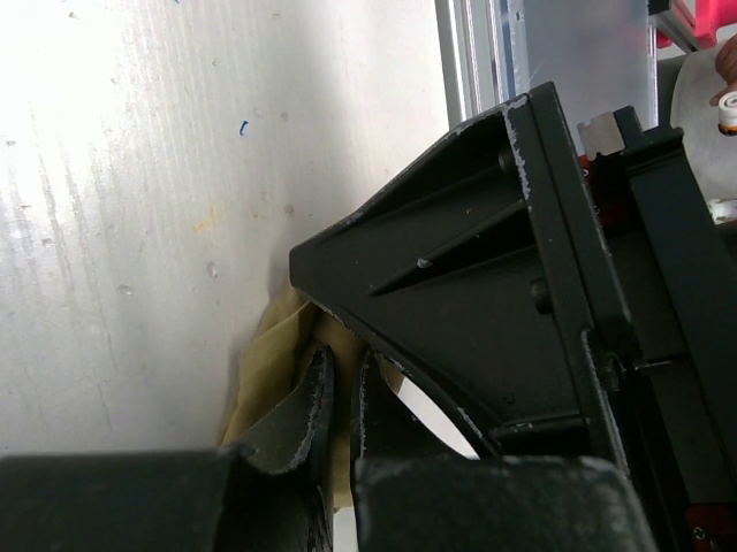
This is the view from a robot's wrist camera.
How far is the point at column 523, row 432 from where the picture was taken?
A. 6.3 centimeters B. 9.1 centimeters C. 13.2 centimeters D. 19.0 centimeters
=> B. 9.1 centimeters
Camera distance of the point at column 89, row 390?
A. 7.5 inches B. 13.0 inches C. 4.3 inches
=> C. 4.3 inches
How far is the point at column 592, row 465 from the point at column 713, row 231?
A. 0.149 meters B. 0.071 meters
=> B. 0.071 meters
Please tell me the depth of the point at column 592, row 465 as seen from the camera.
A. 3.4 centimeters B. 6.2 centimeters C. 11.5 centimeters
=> A. 3.4 centimeters
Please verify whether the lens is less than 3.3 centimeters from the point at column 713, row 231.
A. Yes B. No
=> B. No
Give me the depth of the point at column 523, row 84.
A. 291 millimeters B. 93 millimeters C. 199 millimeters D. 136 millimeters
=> A. 291 millimeters
